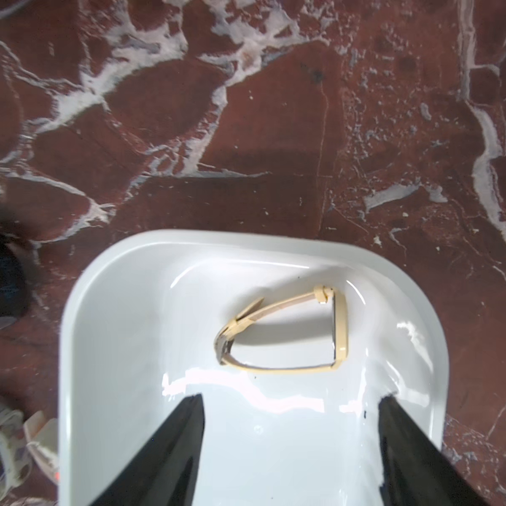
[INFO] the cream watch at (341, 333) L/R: Right.
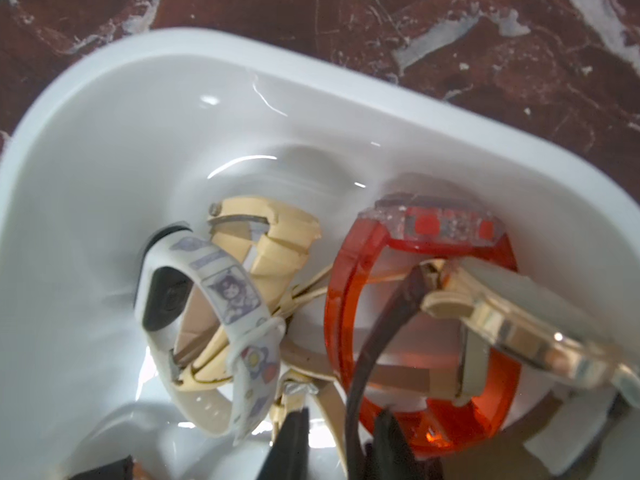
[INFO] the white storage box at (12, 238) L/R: Left.
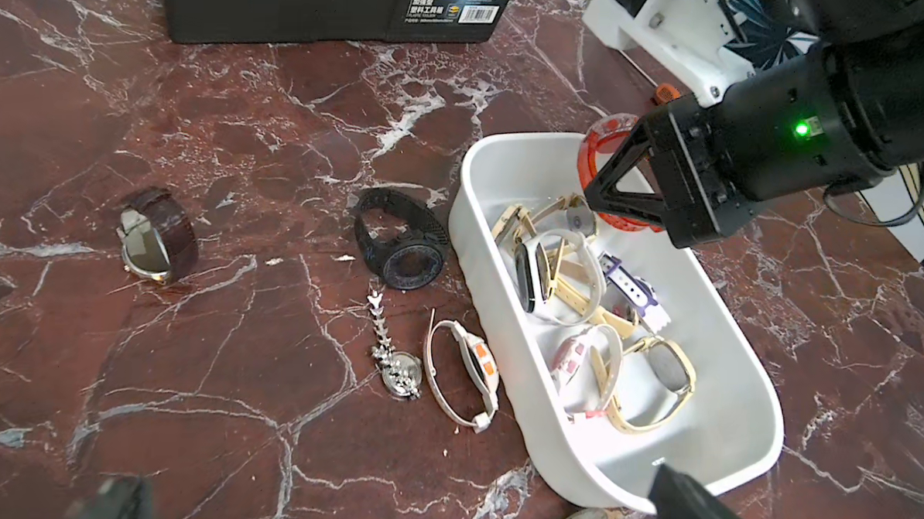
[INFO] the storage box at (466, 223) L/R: Right.
